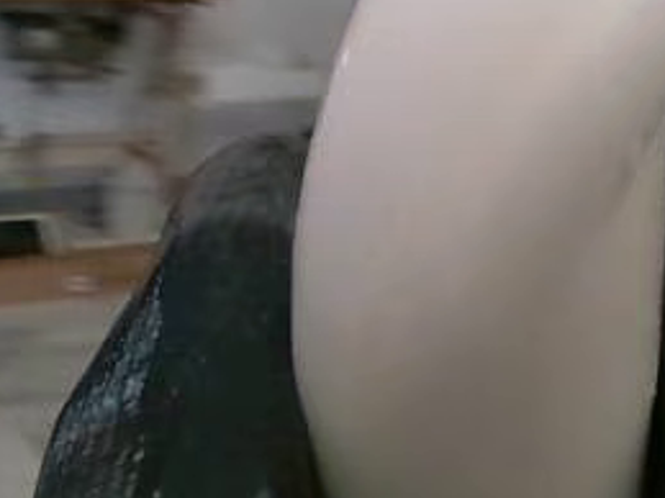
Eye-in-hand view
Relative to the camera, the spot at pixel 383,450 sits at a depth of 60 millimetres.
The spot at pixel 643,358 is at a depth of 60 millimetres.
By my estimate, the spot at pixel 648,483 is 63 millimetres from the camera.
In this image, the depth of the spot at pixel 440,435 is roughly 59 millimetres.
The segment joining the spot at pixel 350,68 and the spot at pixel 643,358 has a length of 24 millimetres.
Measured point to point, the spot at pixel 563,388 and the spot at pixel 440,435 are 7 millimetres apart.
